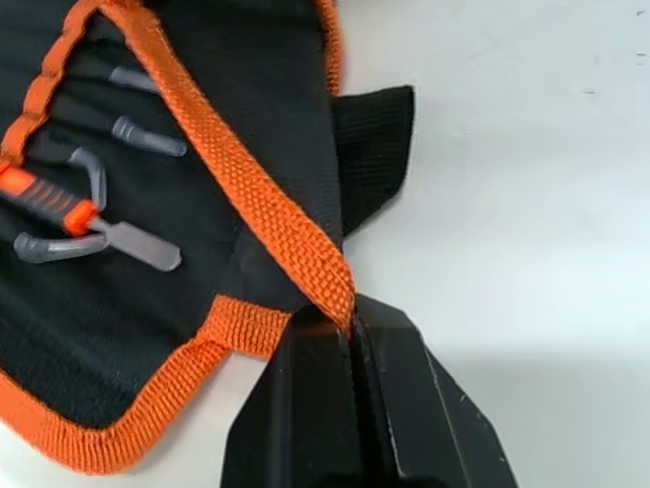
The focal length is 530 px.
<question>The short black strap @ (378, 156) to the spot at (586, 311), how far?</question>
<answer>Looks like 2.1 inches.</answer>
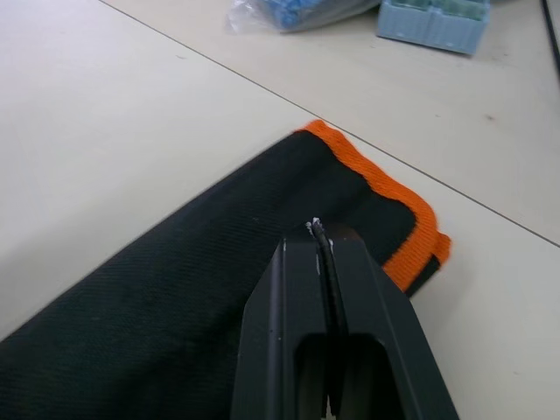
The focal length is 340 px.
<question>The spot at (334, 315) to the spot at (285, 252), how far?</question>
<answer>Looks like 0.7 inches.</answer>
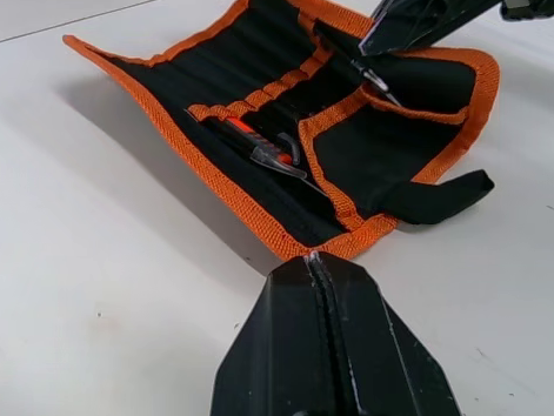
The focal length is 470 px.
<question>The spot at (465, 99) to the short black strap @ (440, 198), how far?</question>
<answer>Looks like 2.2 inches.</answer>
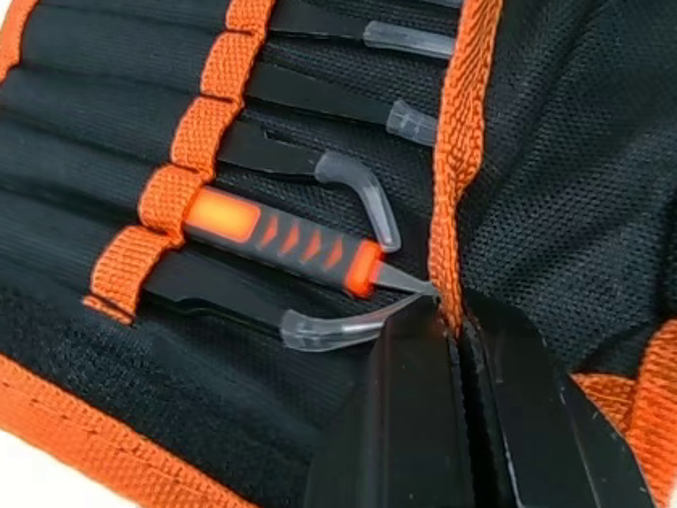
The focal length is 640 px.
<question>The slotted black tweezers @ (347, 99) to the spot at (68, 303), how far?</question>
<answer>Looks like 2.5 inches.</answer>
